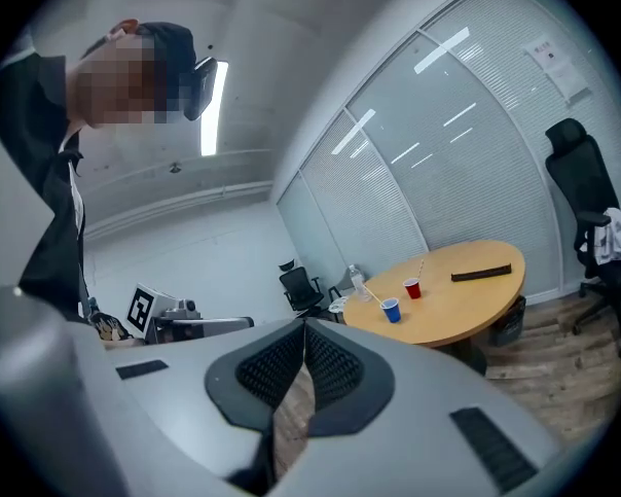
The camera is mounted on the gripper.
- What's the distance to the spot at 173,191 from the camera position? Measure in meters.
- 2.33 m or so.
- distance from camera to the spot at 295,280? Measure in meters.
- The spot at 295,280 sits about 2.91 m away.
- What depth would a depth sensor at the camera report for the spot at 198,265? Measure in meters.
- Depth: 2.44 m.
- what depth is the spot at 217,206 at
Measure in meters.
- 2.79 m or so.
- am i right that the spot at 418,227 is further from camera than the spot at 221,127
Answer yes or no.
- no
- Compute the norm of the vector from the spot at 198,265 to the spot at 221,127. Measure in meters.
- approx 2.50 m
